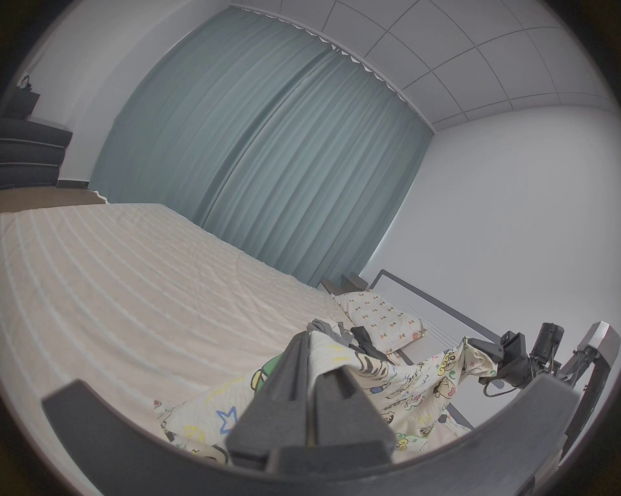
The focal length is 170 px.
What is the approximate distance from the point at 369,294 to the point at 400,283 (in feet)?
0.91

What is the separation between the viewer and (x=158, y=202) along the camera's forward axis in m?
1.19

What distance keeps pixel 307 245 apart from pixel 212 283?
1.07 meters

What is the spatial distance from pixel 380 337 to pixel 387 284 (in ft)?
2.09

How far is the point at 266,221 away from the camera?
147.7cm

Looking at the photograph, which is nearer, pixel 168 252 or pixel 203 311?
pixel 203 311

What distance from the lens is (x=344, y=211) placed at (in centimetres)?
164.2

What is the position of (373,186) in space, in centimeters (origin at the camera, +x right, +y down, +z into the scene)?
(68.8, -65.4, 166.2)

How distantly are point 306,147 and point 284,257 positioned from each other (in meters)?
1.06

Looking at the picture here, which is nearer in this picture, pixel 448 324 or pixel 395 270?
pixel 448 324

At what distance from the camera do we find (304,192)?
150.9 cm

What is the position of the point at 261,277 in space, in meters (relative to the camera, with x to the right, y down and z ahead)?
(-0.291, 0.182, 0.995)

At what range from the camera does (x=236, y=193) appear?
136.4 centimetres

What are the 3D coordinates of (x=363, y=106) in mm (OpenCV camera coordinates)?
(586, -1549, 1434)

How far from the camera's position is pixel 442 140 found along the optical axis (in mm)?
1515

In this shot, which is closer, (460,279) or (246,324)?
(246,324)

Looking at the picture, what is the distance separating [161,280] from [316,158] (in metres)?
1.50

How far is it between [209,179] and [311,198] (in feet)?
3.10

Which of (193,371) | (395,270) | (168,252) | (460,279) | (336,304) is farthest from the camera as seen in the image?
(395,270)

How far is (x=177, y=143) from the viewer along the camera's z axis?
1.12 metres

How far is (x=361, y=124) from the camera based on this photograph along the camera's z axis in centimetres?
147.9

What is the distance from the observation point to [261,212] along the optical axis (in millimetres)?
1455

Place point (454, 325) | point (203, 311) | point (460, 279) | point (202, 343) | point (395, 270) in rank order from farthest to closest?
1. point (395, 270)
2. point (460, 279)
3. point (454, 325)
4. point (203, 311)
5. point (202, 343)
